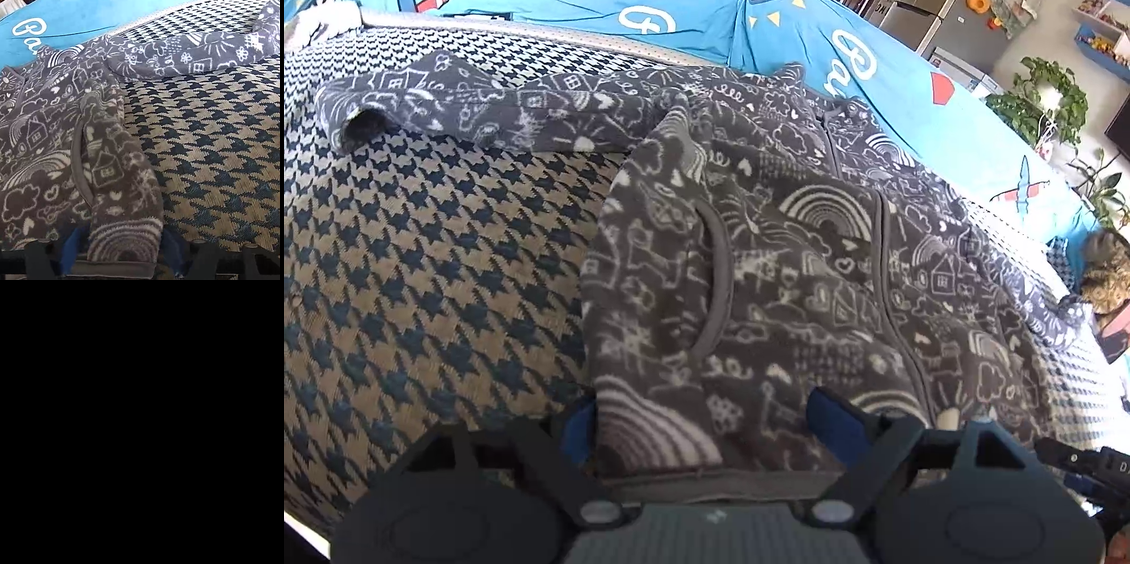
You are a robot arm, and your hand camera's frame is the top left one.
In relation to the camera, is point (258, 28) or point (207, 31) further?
point (207, 31)

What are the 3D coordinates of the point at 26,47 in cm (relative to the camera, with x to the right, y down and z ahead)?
(-27.4, -24.1, 52.4)

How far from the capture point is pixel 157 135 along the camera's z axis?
230 millimetres

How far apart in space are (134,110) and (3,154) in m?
0.181

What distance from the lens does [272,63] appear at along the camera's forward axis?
0.258 meters

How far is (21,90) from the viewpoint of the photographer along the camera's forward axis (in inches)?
17.38

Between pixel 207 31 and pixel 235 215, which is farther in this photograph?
pixel 207 31

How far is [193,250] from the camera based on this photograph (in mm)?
85

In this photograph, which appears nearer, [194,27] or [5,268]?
[5,268]

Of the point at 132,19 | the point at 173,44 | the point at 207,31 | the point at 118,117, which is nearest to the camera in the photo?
the point at 118,117

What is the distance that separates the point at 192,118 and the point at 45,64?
0.365m

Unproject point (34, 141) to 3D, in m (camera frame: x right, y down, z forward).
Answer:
(-0.130, -0.001, 0.279)

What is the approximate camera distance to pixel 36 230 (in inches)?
7.03

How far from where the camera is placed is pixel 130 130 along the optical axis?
0.835 feet

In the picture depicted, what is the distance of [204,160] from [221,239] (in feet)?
0.222

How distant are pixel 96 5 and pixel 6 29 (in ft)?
0.766

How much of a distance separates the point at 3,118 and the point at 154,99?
29.8 centimetres

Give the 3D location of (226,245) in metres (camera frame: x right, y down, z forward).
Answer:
(0.061, 0.069, 0.144)

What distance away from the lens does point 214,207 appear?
6.41 inches

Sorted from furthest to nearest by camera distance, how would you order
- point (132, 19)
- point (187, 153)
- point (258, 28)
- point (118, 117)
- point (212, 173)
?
point (132, 19)
point (258, 28)
point (118, 117)
point (187, 153)
point (212, 173)

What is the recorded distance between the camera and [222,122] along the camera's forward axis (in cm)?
21.5

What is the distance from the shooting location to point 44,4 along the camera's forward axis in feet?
1.620

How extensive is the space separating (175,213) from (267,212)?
0.225 ft
